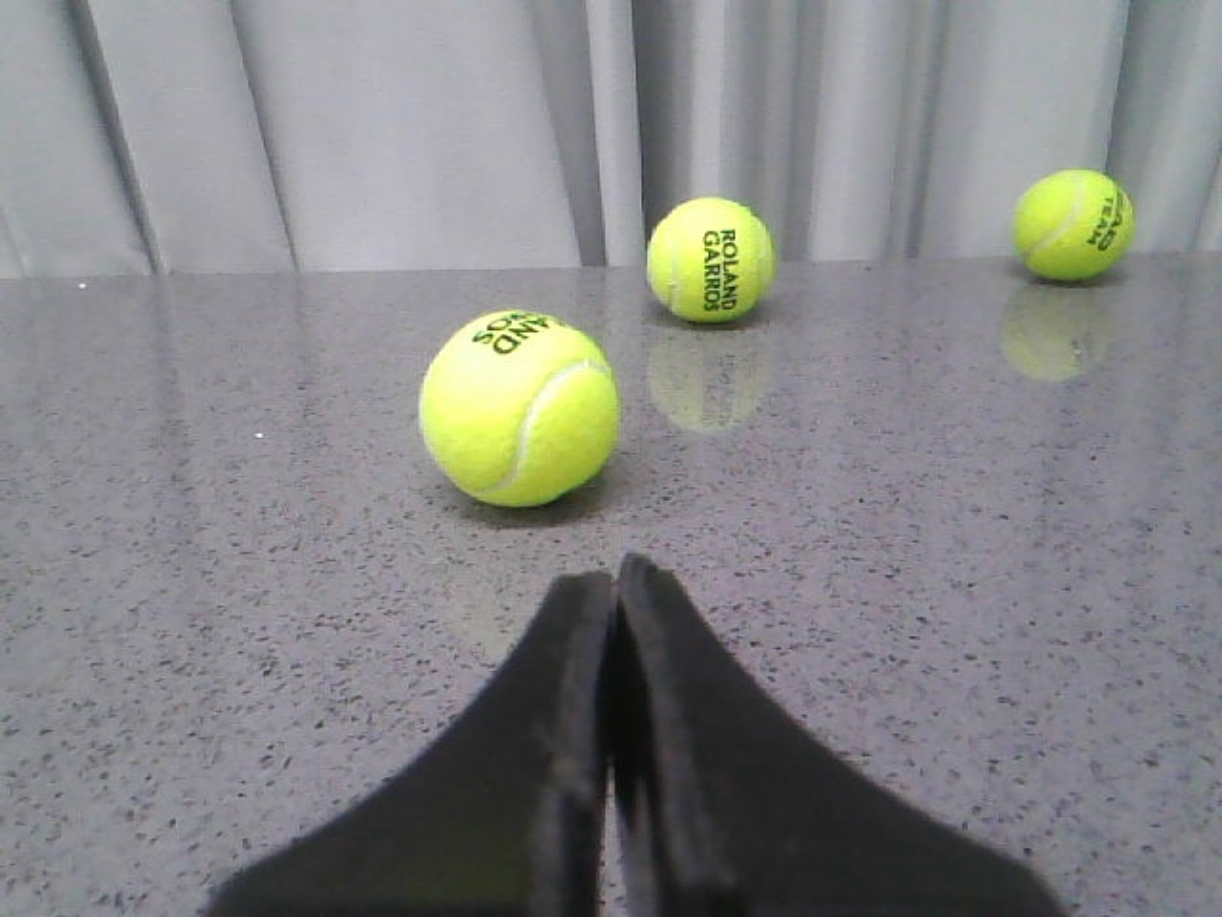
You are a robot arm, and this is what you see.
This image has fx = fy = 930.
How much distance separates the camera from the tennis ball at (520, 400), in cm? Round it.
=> 30
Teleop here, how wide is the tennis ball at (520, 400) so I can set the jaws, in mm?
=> 67
